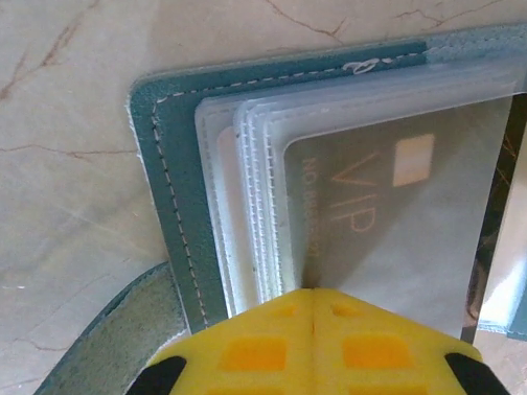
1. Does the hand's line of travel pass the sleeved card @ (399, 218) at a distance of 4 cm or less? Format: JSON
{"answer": true}
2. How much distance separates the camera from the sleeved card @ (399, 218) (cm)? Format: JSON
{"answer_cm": 9.0}
